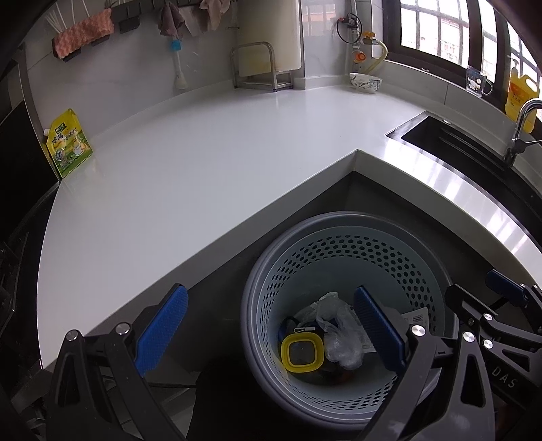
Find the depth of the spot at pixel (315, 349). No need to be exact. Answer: 12 in.
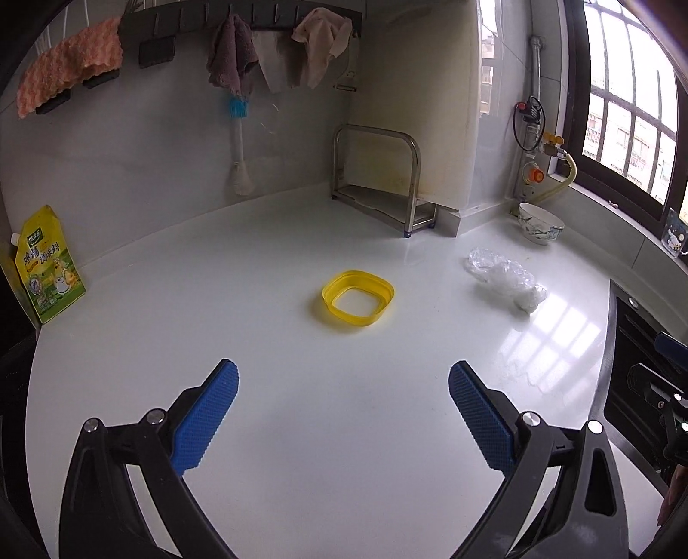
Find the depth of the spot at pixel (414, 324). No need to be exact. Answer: 11 in.
